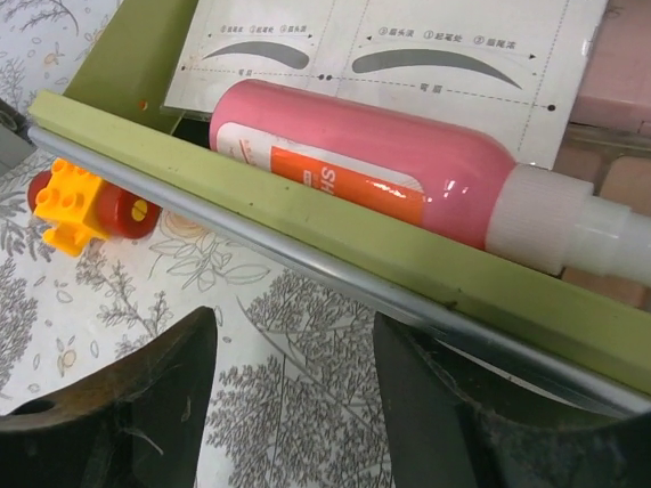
(1) From the fingertips, how far forward (along the gripper axis) is the eyebrow stencil sheet at x=457, y=51, in centimetres?
Solution: 5.9 cm
(2) How far does the eyebrow stencil sheet at x=457, y=51 sit to either side of the jaws, in centimetres?
Solution: 4.9 cm right
